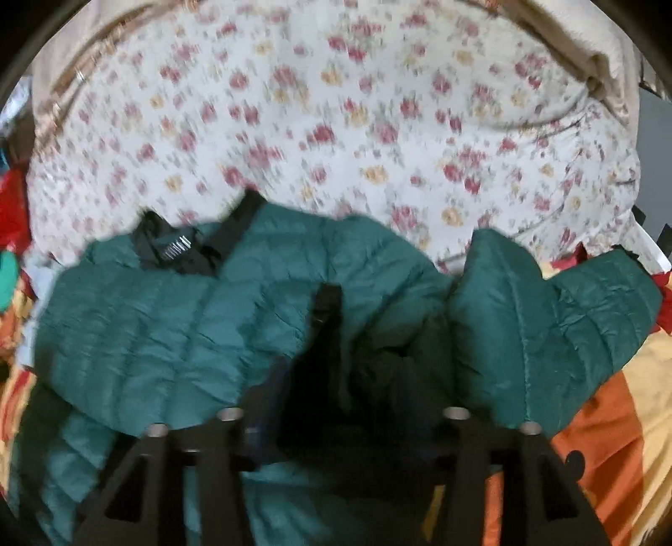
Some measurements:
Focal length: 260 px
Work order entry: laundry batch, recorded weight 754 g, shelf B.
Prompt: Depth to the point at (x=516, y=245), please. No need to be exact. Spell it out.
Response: Sixteen centimetres.

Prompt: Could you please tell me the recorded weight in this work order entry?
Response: 754 g

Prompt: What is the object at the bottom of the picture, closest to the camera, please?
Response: A black robotic gripper

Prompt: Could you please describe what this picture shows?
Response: A dark green quilted jacket lies in front of a white fabric with a floral pattern, with a black gripper in the foreground and colourful cloth around the edges.

